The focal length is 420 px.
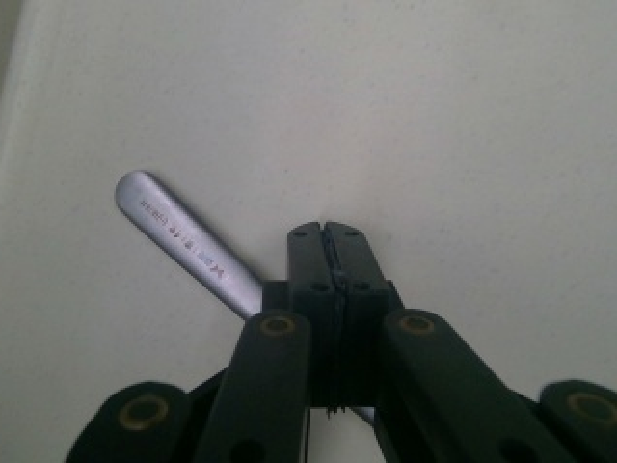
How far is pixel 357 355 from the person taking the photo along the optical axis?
0.075 metres

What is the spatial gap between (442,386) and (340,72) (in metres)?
0.085

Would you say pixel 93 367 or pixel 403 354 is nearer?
pixel 403 354

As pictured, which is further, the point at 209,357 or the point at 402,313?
the point at 209,357

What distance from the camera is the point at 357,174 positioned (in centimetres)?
11.2

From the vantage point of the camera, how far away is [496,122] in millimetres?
110

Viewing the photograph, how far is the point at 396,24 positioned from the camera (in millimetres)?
111

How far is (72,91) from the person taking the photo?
0.377ft

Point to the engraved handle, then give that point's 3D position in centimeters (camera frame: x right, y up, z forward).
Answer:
(168,226), at (-3.9, 0.1, 11.4)

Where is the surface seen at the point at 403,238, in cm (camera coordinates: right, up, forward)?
(2.5, -0.2, 11.2)

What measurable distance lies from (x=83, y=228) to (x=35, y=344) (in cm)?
3.7

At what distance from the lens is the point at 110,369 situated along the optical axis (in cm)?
11.7

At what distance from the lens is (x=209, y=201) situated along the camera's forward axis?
11.4cm

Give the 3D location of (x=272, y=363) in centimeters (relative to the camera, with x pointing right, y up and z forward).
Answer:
(-0.5, -1.9, 6.0)

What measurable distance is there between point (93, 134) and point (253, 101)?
46 millimetres

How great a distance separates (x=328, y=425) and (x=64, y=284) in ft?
0.274

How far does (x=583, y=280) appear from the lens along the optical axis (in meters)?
0.110
